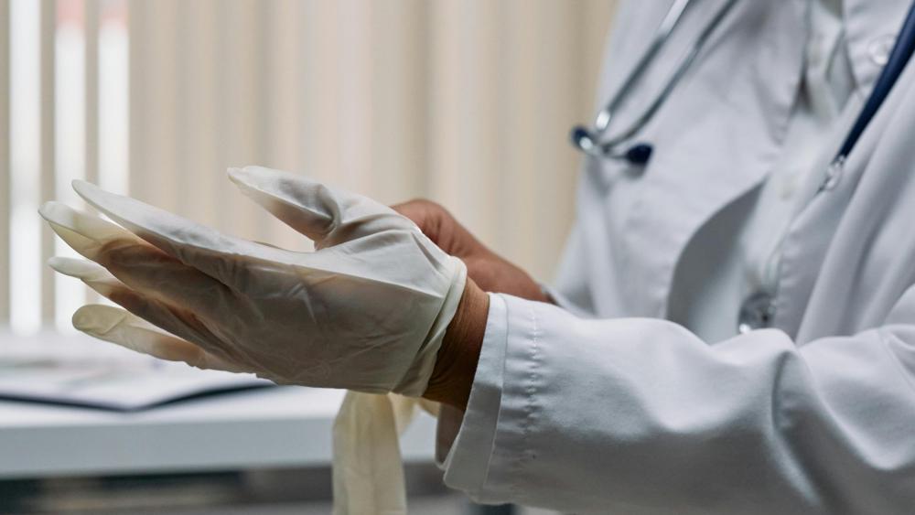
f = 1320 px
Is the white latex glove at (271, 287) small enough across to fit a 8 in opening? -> yes
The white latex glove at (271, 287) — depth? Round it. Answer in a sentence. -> The z-distance from the camera to the white latex glove at (271, 287) is 60 cm.
